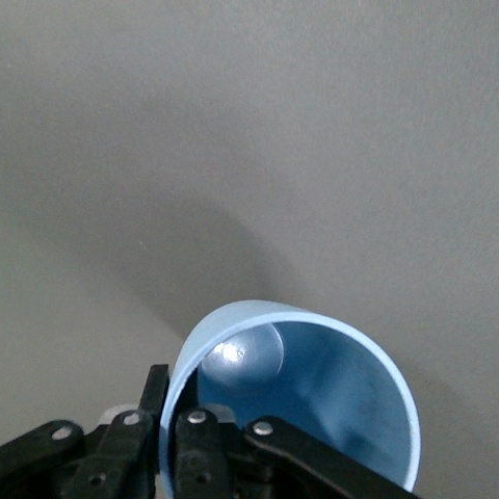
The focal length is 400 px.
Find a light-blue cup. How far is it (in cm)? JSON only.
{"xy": [334, 399], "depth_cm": 17.2}
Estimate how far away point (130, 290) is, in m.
0.274
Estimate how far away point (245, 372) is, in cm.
22.5
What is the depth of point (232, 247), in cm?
23.6
